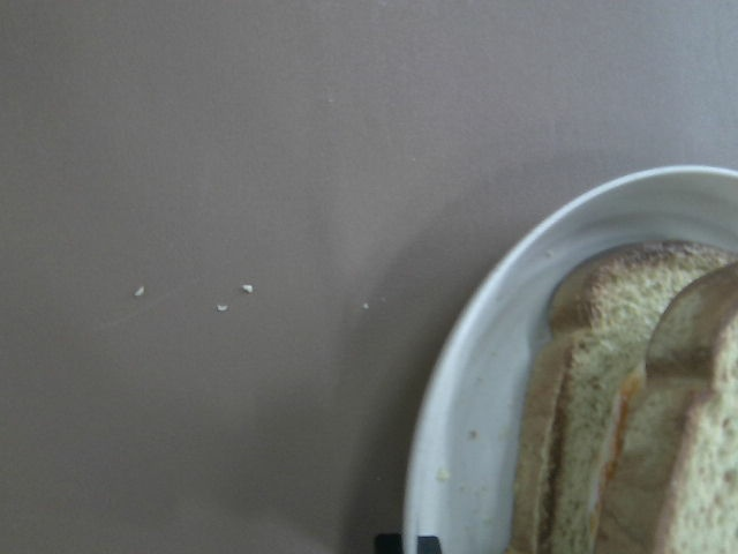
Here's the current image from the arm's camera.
more distant of the surface at (x=248, y=353) / the surface at (x=708, y=443) - the surface at (x=248, y=353)
the surface at (x=1, y=359) depth estimate - 133 mm
est. distance the surface at (x=55, y=247) to the surface at (x=219, y=181) - 45 mm
the surface at (x=346, y=253) depth - 157 mm
estimated depth of the surface at (x=219, y=181) - 148 mm
